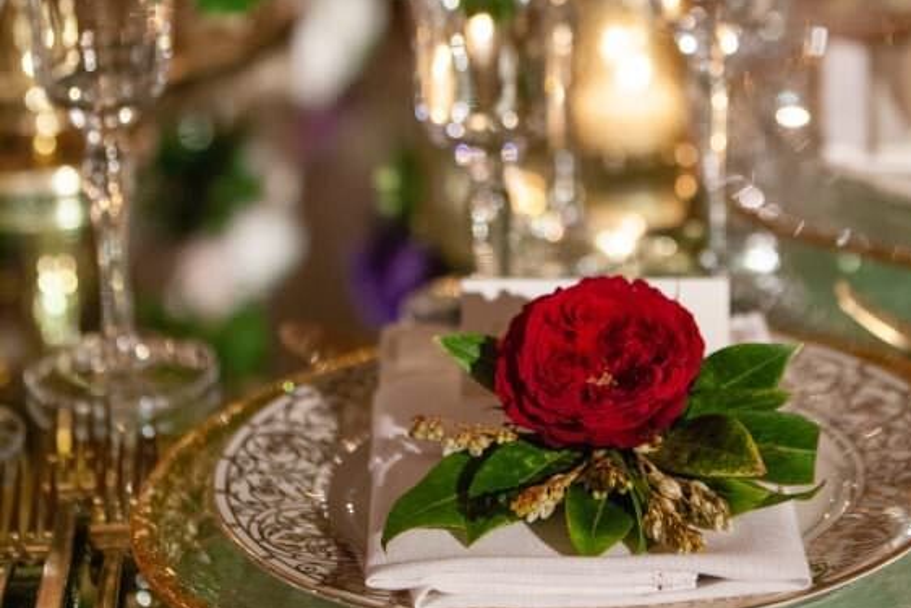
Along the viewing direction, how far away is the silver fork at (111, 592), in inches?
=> 51.9in
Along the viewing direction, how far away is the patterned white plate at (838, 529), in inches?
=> 50.9in
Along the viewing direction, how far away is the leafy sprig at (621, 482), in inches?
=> 49.5in
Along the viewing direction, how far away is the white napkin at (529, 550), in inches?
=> 49.6in
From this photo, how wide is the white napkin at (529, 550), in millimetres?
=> 149mm
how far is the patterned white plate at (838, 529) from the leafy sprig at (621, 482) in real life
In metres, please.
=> 0.086m
